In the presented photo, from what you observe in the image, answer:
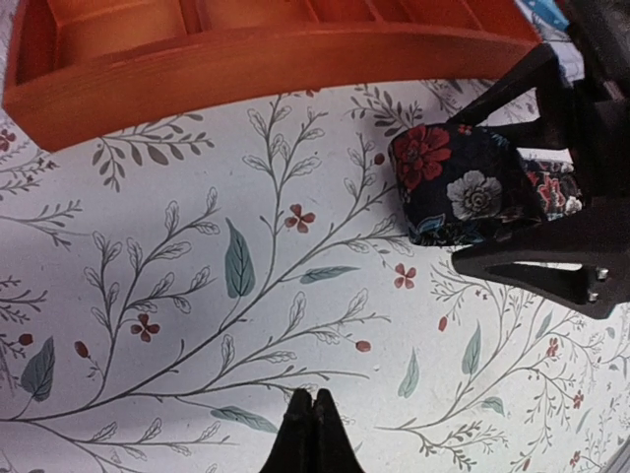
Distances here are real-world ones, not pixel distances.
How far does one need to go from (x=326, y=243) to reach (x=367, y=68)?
9.9 centimetres

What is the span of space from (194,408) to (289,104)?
6.17 inches

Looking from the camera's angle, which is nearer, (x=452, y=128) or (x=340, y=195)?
(x=452, y=128)

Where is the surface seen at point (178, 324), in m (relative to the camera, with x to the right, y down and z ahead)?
(-0.058, 0.040, 0.135)

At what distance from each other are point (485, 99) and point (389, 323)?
128 mm

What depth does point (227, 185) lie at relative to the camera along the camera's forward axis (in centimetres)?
15.3

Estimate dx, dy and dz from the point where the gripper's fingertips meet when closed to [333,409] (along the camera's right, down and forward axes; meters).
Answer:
(0.005, -0.005, -0.014)

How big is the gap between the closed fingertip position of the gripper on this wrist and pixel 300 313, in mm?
59

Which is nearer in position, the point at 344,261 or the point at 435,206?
the point at 435,206

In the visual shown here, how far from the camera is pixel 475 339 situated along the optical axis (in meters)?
0.176

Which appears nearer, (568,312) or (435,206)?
(435,206)

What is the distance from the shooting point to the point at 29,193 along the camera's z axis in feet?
0.403

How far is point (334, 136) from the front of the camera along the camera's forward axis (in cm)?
17.4

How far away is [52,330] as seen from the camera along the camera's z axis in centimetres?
11.6

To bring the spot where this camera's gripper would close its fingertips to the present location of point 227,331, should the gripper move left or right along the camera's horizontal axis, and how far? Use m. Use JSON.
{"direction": "left", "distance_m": 0.037}

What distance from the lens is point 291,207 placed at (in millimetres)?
160

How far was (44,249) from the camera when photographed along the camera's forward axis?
0.399ft

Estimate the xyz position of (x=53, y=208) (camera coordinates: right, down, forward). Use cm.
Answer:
(-12.2, -1.1, 12.6)

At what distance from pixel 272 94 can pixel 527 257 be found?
0.470ft

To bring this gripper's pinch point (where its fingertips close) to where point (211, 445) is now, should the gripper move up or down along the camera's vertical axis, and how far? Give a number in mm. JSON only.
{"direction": "down", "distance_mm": 45}

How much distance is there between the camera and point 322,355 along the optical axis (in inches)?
5.89

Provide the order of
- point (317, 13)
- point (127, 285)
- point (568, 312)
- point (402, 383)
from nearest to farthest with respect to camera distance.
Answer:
point (127, 285), point (402, 383), point (317, 13), point (568, 312)

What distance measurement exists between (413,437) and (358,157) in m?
0.156

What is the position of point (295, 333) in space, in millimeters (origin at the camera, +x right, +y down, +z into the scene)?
(-7, 46, 148)

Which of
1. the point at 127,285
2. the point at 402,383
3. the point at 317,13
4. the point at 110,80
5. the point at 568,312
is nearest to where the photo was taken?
the point at 110,80

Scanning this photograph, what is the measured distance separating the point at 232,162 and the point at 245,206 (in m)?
0.023

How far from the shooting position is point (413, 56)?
0.169 m
